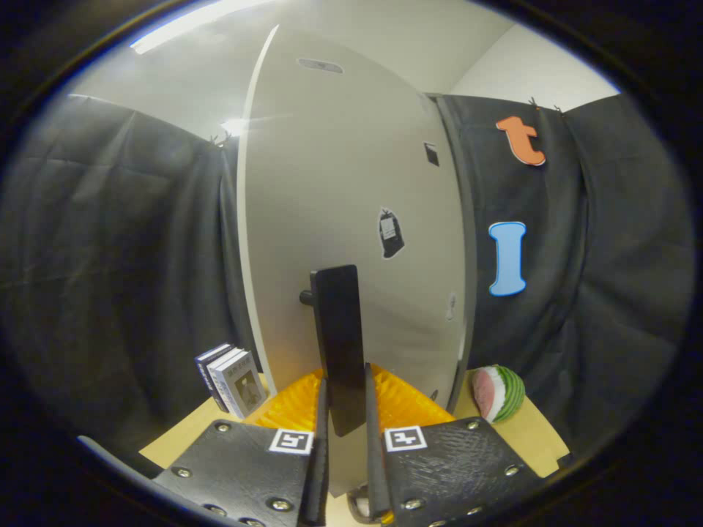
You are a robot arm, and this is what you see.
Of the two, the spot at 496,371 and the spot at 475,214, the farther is the spot at 475,214.
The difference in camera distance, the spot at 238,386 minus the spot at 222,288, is -0.47 m.
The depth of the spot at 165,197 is 0.76 m.
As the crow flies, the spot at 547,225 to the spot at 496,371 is 0.65 m.
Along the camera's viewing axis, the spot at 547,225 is 0.69 m out.
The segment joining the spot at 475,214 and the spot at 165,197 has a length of 1.26 m.
